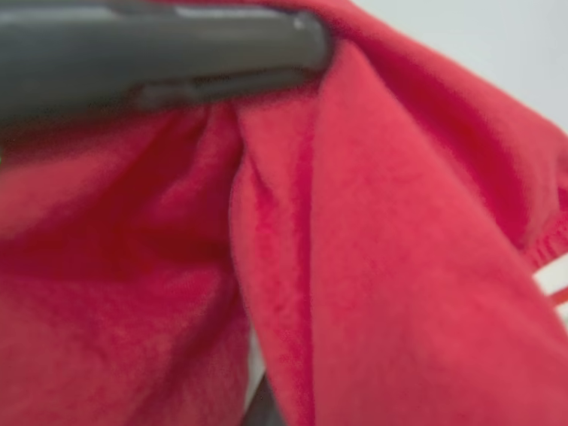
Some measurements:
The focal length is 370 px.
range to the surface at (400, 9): 649mm
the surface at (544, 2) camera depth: 465mm
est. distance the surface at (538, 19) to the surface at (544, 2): 21mm
